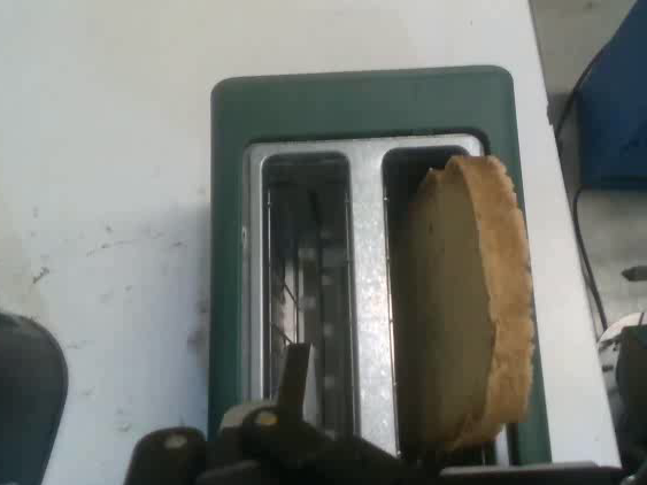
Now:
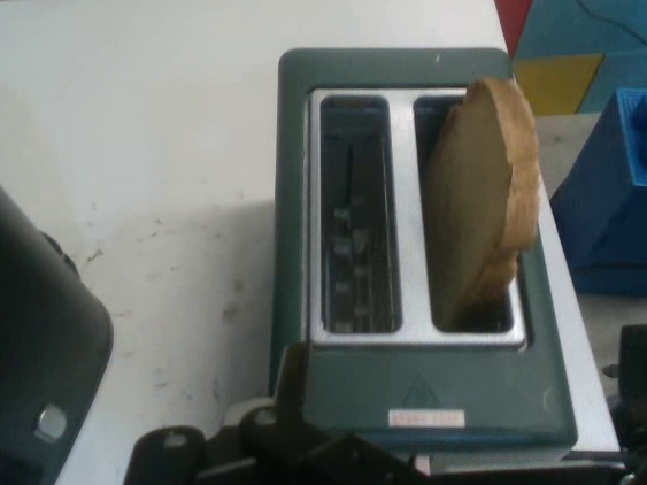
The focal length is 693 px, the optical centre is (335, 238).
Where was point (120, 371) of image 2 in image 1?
[77, 414]
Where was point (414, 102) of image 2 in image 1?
[383, 156]
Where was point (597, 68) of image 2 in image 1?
out of view
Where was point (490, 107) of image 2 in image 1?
[472, 218]
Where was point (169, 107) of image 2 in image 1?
[112, 77]
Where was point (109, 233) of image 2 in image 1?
[54, 246]
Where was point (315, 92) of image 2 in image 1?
[255, 147]
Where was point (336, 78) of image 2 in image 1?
[283, 127]
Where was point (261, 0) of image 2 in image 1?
out of view
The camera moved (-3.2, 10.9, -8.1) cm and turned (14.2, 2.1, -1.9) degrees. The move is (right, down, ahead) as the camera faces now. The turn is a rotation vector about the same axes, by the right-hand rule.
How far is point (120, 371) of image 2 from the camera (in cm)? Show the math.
Match in image 1: (77, 414)
Lens distortion: small
Corrected for the turn = (77, 414) rotated by (-14.2, -2.1, 1.9) degrees = (10, 607)
Disparity in y = 607 − 371 = 236 px
Pixels from centre = 607 − 238 = 369 px
Depth = (focal length × move down − pixels from centre × move ahead) / disparity = (693 × 10.9 − 369 × (-8.1)) / 236 = (7553.7 − (-2988.9)) / 236 = 10542.6 / 236 = 44.7 cm
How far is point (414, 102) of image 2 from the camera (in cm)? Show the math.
Match in image 1: (383, 156)
Lens distortion: small
Corrected for the turn = (383, 156) rotated by (-14.2, -2.1, 1.9) degrees = (357, 330)
Disparity in y = 330 − 102 = 228 px
Pixels from centre = 330 − 238 = 92 px
Depth = (focal length × move down − pixels from centre × move ahead) / disparity = (693 × 10.9 − 92 × (-8.1)) / 228 = (7553.7 − (-745.2)) / 228 = 8298.9 / 228 = 36.4 cm
